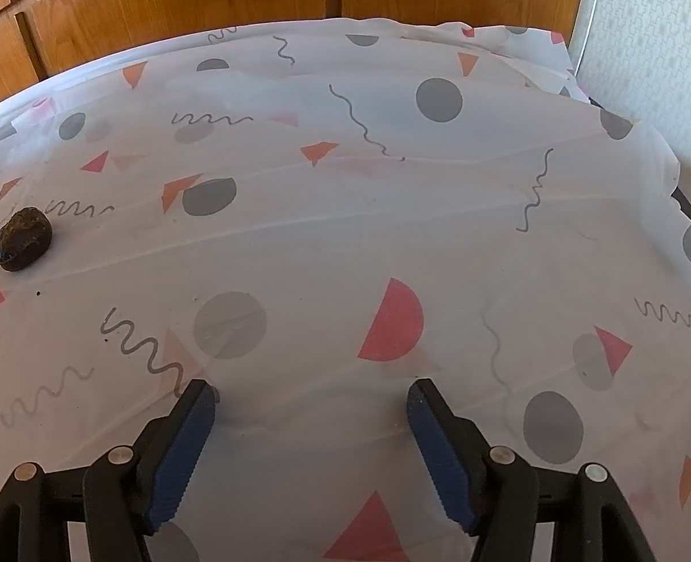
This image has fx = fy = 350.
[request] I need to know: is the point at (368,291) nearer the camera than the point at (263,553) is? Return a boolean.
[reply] False
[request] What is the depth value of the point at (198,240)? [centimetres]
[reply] 15.7 cm
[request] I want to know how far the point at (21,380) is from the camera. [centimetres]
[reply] 10.4 cm
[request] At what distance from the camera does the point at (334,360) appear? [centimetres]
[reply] 12.6 cm
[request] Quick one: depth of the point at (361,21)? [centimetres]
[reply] 33.3 cm
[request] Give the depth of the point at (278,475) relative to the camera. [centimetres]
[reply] 9.9 cm
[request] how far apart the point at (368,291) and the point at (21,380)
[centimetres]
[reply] 16.6 cm
